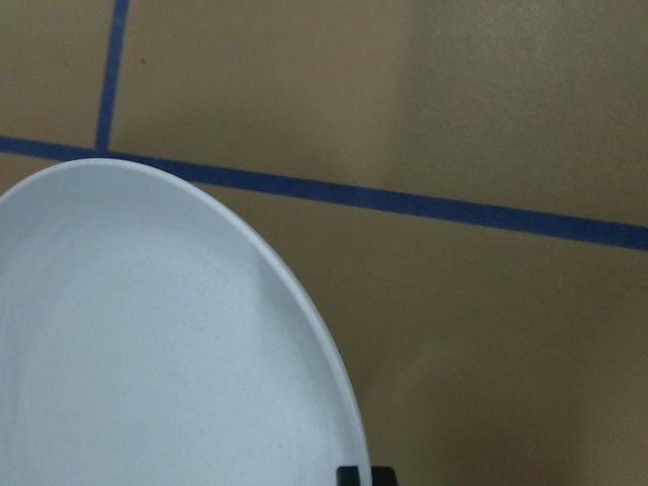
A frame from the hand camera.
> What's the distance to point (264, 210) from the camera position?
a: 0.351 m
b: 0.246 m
b
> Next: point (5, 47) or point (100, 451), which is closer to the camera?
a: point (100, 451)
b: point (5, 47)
a
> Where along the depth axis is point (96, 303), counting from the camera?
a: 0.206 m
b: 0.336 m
a
